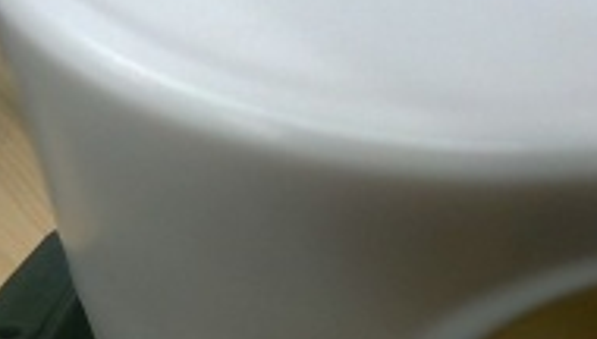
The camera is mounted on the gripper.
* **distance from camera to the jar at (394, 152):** 4 centimeters
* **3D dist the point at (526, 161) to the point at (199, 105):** 2 centimeters
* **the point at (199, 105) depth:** 4 centimeters
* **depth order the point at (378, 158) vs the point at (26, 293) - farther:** the point at (26, 293)
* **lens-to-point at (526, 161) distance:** 4 centimeters
